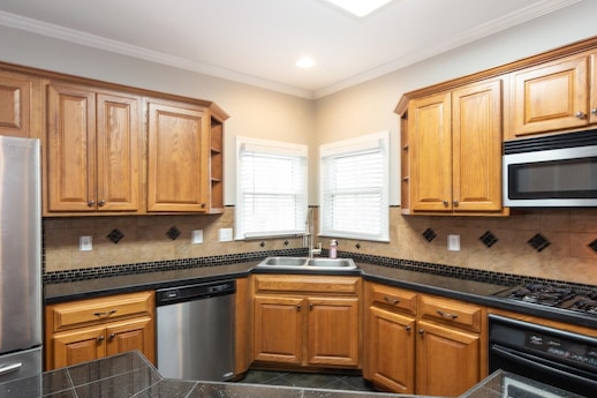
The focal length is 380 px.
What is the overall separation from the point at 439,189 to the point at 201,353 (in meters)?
2.12

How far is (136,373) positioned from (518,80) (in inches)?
101

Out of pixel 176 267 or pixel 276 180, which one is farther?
pixel 276 180

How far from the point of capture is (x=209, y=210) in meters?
3.12

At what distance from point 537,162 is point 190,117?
2.43 m

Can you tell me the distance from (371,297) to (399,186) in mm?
1053

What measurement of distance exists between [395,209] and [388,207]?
71 millimetres

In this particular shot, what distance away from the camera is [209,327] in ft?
9.10

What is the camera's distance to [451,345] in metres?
2.34

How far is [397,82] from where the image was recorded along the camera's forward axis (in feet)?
11.2

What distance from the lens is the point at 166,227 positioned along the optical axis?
3.19 meters

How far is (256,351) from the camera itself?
10.0 ft

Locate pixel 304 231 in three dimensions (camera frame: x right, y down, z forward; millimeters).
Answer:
(65, 353, 4051)

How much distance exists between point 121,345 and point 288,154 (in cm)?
238

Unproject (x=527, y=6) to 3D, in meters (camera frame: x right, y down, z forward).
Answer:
(1.47, -1.23, 2.55)

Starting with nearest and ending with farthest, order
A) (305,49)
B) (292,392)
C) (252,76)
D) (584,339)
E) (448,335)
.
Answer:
1. (292,392)
2. (584,339)
3. (448,335)
4. (305,49)
5. (252,76)

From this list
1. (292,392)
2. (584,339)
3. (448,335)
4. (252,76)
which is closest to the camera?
(292,392)

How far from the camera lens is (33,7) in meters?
2.42

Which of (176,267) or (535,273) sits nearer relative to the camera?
(535,273)

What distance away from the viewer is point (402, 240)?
3.34 meters

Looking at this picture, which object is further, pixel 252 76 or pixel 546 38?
pixel 252 76

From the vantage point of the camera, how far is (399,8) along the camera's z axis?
2531 mm

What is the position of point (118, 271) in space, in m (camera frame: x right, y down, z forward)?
(-1.44, 0.58, 2.92)
